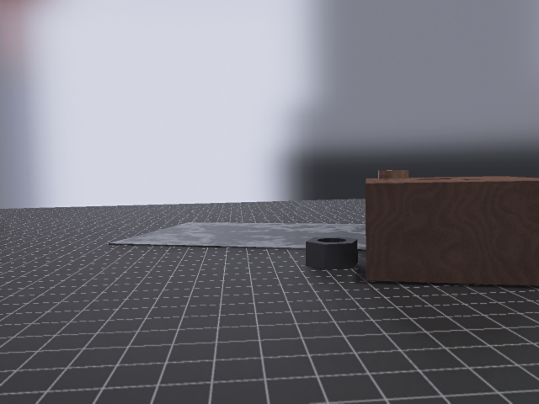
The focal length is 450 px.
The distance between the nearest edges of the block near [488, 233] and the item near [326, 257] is 7mm.
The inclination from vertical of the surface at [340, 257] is 0 degrees.
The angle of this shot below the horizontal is 4 degrees.
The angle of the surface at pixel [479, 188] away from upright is 0 degrees.
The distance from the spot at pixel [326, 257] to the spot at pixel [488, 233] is 118mm.
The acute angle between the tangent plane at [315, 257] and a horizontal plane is 90 degrees.
